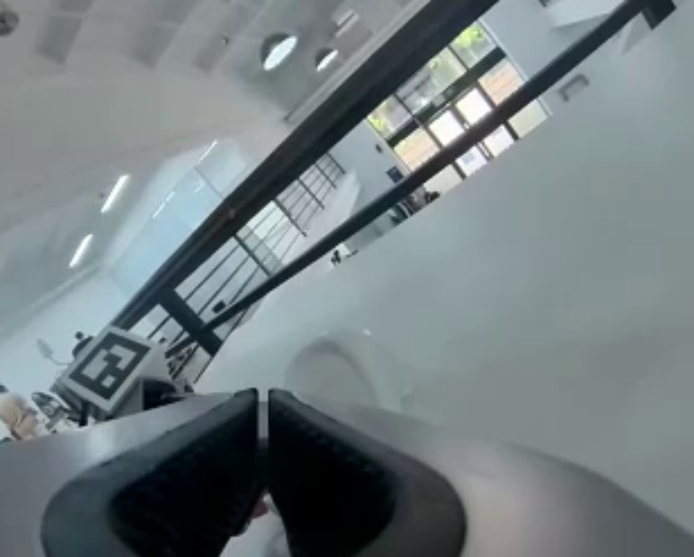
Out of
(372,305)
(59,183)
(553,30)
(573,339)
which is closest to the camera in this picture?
(573,339)

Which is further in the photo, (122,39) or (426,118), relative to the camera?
(426,118)

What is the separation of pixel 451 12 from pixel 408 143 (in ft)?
22.075

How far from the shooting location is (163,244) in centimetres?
525.9

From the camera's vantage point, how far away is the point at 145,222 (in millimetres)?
5248

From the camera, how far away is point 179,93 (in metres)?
4.187

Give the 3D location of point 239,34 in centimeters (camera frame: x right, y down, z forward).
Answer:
(-164.9, -410.7, 465.4)

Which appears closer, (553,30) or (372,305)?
(372,305)

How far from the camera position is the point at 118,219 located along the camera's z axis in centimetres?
497.6

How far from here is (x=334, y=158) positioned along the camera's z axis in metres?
6.452

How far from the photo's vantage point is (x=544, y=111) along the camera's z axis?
20.282ft

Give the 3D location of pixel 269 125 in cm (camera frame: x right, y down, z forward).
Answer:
(-141.4, -293.7, 596.8)

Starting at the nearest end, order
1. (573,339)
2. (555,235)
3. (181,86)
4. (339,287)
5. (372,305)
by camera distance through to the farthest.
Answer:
(573,339), (555,235), (372,305), (339,287), (181,86)

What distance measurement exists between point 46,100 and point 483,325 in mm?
4206

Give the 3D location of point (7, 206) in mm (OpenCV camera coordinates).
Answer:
(-2833, -537, 1942)

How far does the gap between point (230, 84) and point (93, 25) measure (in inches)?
123.27

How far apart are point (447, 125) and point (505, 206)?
737.0 centimetres

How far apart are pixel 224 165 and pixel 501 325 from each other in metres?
5.953

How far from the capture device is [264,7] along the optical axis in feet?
14.718

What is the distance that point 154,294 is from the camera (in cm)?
98.8

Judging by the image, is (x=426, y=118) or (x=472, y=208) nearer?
(x=472, y=208)

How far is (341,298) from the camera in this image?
0.576 m

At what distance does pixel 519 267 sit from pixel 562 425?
0.556ft
